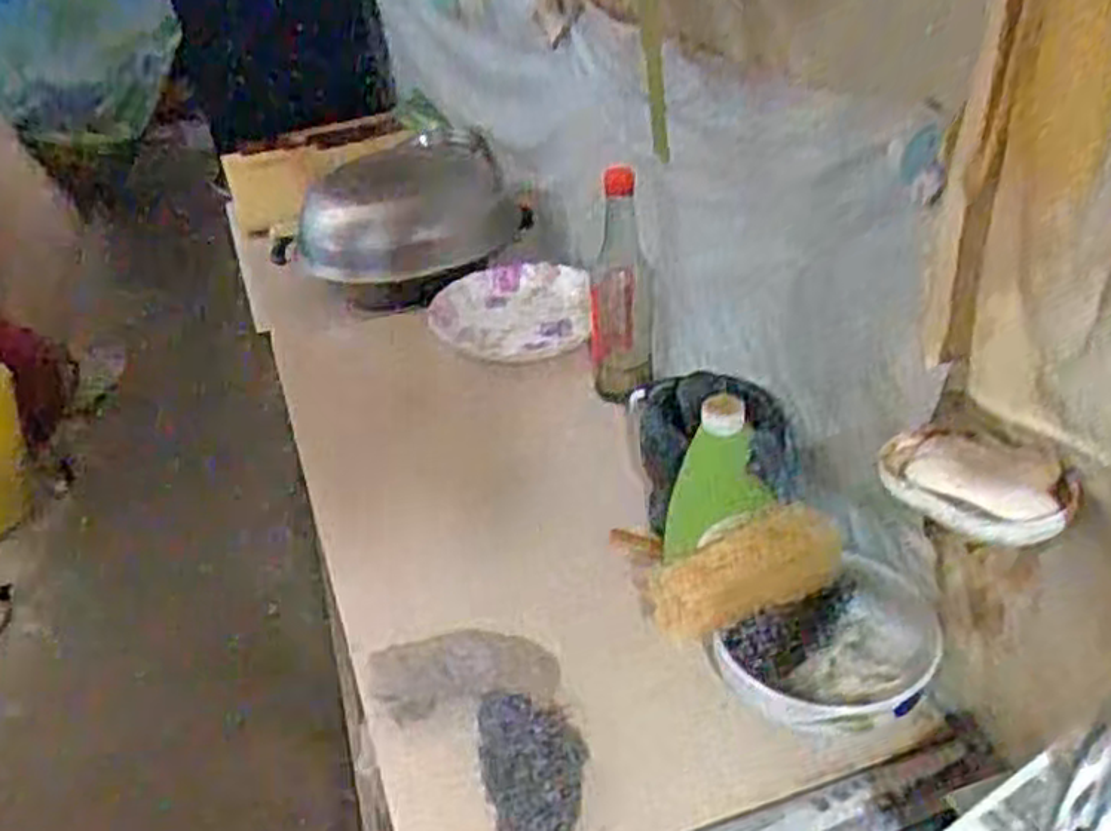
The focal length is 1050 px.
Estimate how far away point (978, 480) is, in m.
0.583
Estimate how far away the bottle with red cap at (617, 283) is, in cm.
104.7
